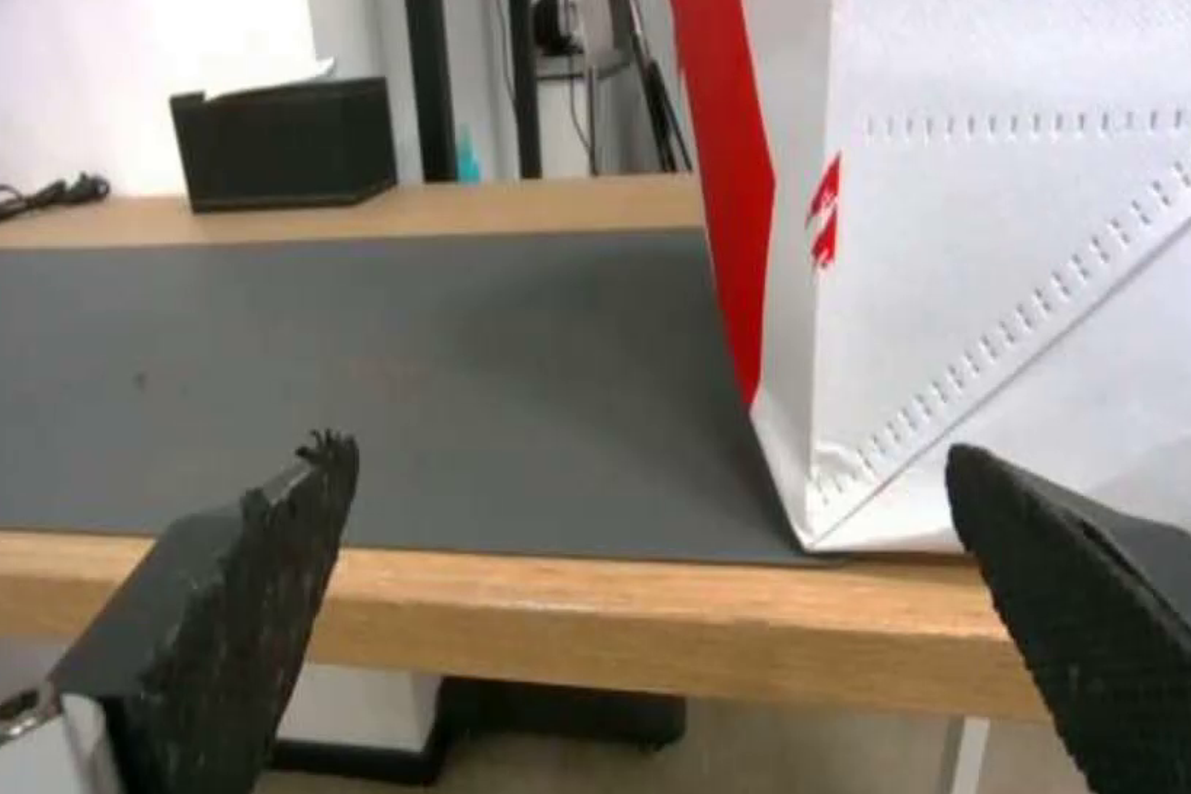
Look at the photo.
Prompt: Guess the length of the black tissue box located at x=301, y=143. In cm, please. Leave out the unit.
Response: 22.5

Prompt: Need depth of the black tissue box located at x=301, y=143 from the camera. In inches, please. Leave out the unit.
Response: 29.7

